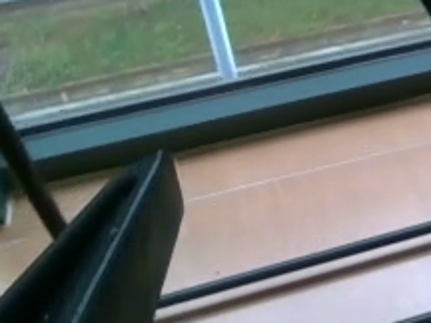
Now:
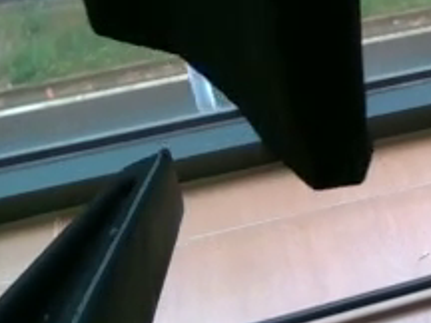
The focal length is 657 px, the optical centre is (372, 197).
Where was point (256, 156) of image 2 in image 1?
[352, 102]
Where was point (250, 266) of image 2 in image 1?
[362, 192]
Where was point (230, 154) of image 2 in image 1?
[330, 99]
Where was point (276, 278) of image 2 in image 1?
[387, 202]
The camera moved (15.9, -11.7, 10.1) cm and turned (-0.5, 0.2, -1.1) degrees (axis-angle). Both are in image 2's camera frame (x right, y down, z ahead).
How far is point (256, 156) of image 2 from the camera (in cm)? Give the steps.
Match in image 1: (352, 102)
Lens distortion: small
Without the rotation = (352, 102) rotated by (0.5, -0.2, 1.1) degrees = (352, 96)
Disparity in x = 352 − 256 = 96 px
Pixels from centre = 352 − 372 = -20 px
Depth = (focal length × move right − pixels from centre × move ahead) / disparity = (657 × 15.9 − (-20) × 10.1) / 96 = (10446.3 − (-202)) / 96 = 10648.3 / 96 = 110.9 cm
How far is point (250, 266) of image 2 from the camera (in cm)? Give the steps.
Match in image 1: (362, 192)
Lens distortion: small
Without the rotation = (362, 192) rotated by (0.5, -0.2, 1.1) degrees = (360, 186)
Disparity in x = 360 − 250 = 110 px
Pixels from centre = 360 − 372 = -12 px
Depth = (focal length × move right − pixels from centre × move ahead) / disparity = (657 × 15.9 − (-12) × 10.1) / 110 = (10446.3 − (-121.2)) / 110 = 10567.5 / 110 = 96.1 cm
